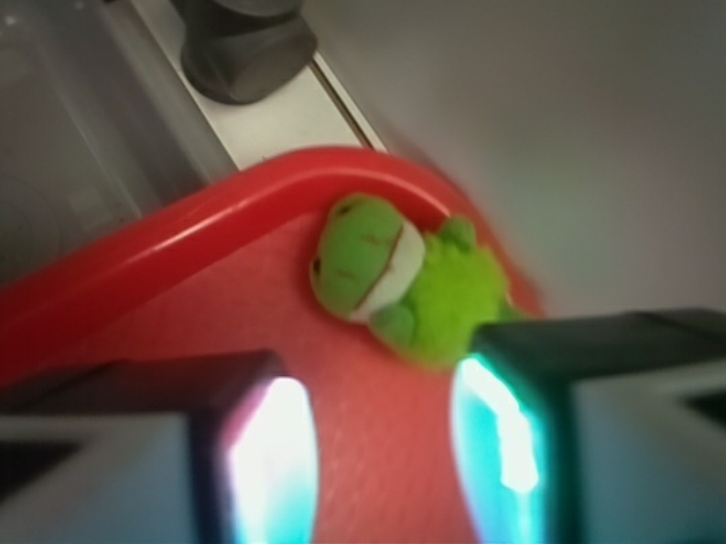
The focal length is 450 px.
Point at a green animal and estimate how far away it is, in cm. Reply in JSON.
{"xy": [425, 290], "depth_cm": 12.6}
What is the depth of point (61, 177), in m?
0.172
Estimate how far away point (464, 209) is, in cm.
15.1
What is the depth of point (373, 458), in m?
0.131
